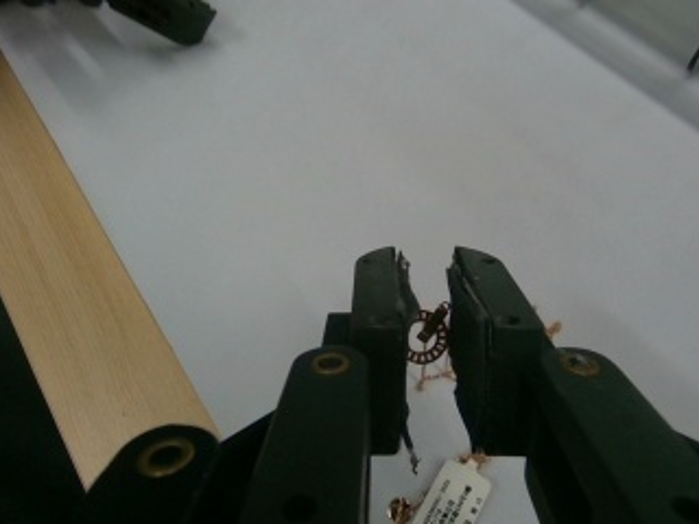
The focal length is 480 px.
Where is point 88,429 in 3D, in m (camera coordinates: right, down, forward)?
(-0.093, 0.060, 0.177)

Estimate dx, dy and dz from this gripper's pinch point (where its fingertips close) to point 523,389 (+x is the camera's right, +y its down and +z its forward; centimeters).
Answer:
(1.1, 1.4, -3.6)

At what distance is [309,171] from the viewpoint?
7.75 inches

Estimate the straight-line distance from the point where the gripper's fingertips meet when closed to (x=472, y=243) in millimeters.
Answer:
68

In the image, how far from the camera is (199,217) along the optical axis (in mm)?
196

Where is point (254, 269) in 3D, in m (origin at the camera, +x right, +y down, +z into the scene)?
(-0.035, 0.003, 0.183)

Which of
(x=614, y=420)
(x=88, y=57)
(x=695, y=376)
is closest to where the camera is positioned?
(x=614, y=420)

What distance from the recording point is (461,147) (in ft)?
0.62

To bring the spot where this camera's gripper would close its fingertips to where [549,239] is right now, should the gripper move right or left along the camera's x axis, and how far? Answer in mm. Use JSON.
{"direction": "right", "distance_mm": 55}

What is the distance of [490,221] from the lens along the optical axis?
6.85 inches

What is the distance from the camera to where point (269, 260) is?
18.3 centimetres

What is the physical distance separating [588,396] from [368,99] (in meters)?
0.17

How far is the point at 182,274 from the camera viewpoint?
7.34 inches

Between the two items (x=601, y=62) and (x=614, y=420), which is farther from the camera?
(x=601, y=62)

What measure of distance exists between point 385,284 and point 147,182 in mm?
152

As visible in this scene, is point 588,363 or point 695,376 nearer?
point 588,363

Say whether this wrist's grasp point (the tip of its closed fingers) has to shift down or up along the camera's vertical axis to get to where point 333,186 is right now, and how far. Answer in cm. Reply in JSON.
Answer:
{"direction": "up", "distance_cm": 3.7}

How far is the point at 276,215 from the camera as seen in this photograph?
7.50 inches

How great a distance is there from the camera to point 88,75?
0.24 meters

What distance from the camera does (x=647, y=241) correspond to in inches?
6.33

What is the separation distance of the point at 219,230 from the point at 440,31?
135 millimetres

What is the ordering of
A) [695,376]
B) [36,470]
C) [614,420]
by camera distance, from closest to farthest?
[614,420], [695,376], [36,470]

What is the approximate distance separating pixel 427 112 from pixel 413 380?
0.367 feet

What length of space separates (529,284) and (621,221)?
0.140 ft

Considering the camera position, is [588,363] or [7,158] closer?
[588,363]

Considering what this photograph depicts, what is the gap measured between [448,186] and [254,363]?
98 mm

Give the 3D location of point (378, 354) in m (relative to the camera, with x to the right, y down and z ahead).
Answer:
(0.005, 0.015, 0.078)
